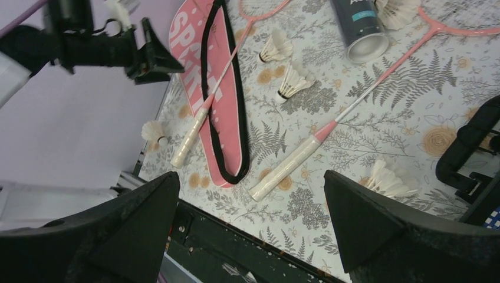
claw tip to the white shuttlecock at (299, 79) distance ... 36.1 centimeters
the white lid at (367, 49) depth ... 44.0 centimeters
TCP lateral offset to the white lid at (367, 49) ... right: 20.0 centimeters
